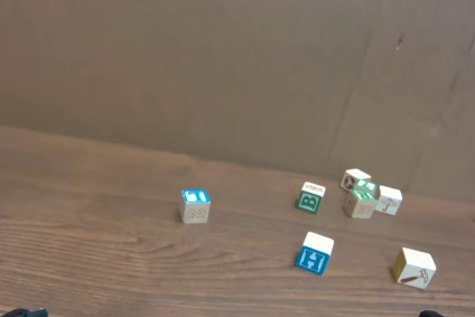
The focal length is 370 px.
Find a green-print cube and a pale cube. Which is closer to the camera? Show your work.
Green-print cube: at (313, 190), depth ≈ 50.6 cm
Pale cube: at (415, 268), depth ≈ 38.6 cm
Comparison: 38.6 < 50.6
Answer: pale cube
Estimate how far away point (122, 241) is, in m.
0.391
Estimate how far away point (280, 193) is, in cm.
54.9
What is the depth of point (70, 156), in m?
0.557
